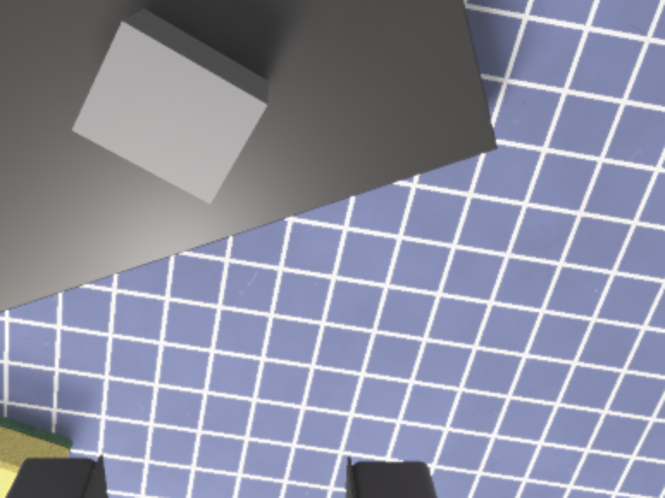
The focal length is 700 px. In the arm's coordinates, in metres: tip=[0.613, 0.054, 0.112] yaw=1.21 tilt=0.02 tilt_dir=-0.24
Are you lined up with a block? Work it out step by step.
Block: pixel (173, 105)
Going straight down, the gripper lands at: (254, 203)
Gap right in the image ≈ -0.022 m
Gap up in the image ≈ 0.043 m
Image right, in the arm's axes = (cos(yaw), sin(yaw)) = (cos(1.21), sin(1.21)) = (0.353, 0.936)
Image up, in the arm's axes = (-sin(yaw), cos(yaw)) = (-0.936, 0.353)
Move = gap right * image right + gap up * image up = -0.022 * (0.353, 0.936) + 0.043 * (-0.936, 0.353) = (-0.048, -0.005) m
Goal = tip + move = (0.613, 0.054) + (-0.048, -0.005) = (0.565, 0.049) m
Distance to move = sqrt((-0.048)^2 + (-0.005)^2) = 0.048 m
Lined up (within 0.02 m)? 0.048 >= 0.02, so no
